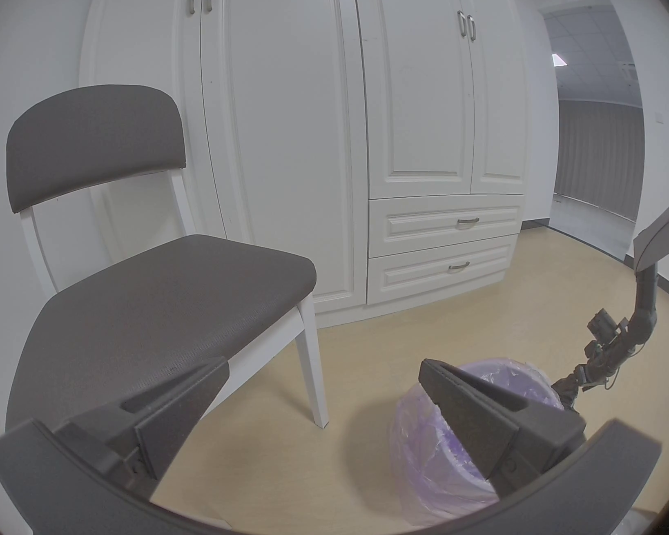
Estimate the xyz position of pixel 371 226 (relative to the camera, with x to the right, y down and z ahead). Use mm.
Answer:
(108, -121, 611)

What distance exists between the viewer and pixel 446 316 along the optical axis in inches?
30.43

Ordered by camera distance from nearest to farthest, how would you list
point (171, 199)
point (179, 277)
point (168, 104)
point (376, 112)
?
1. point (179, 277)
2. point (168, 104)
3. point (171, 199)
4. point (376, 112)

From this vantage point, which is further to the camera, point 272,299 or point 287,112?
point 287,112

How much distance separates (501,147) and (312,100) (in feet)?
2.30

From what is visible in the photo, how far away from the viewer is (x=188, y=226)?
42.9cm

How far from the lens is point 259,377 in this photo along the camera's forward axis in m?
0.57

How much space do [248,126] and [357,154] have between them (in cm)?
28.1

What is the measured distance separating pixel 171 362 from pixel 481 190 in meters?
0.92

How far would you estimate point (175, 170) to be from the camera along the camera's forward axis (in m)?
0.37

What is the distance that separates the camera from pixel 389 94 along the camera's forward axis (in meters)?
0.45

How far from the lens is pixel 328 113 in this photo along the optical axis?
1.458 feet

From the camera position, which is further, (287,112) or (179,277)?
(287,112)

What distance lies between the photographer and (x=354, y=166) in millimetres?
521

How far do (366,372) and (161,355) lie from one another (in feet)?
1.86

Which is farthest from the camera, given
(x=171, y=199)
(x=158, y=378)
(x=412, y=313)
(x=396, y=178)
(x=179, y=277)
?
(x=412, y=313)

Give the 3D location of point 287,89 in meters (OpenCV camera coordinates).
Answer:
(-0.107, -0.420, 0.395)

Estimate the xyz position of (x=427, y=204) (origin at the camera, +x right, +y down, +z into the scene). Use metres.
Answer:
(0.296, -0.197, 0.623)

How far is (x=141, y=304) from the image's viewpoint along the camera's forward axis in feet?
0.58

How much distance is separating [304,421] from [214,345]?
448 millimetres

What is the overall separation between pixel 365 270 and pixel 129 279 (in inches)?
23.64

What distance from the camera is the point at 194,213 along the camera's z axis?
1.532 ft

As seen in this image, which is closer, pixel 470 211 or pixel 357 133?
pixel 357 133
